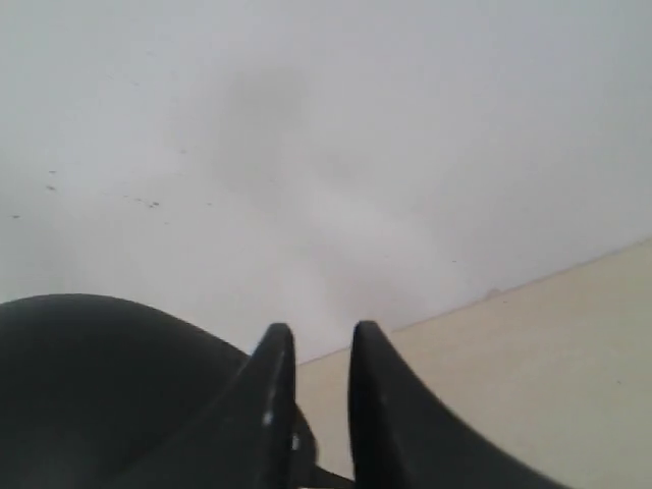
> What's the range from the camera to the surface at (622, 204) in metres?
0.502 m.
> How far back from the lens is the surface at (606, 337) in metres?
0.476 m.
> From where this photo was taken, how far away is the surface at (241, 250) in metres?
0.634 m.
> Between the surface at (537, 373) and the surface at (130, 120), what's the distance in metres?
0.488 m.
